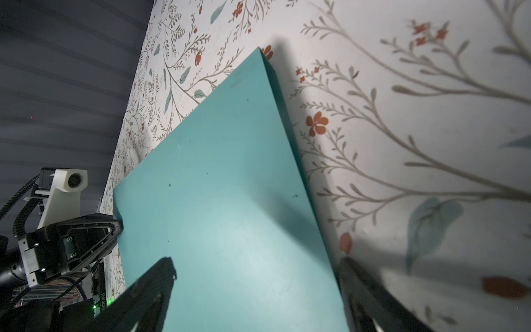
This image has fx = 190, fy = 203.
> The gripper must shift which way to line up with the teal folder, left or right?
Left.
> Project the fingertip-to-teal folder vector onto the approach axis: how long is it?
2.3 in.
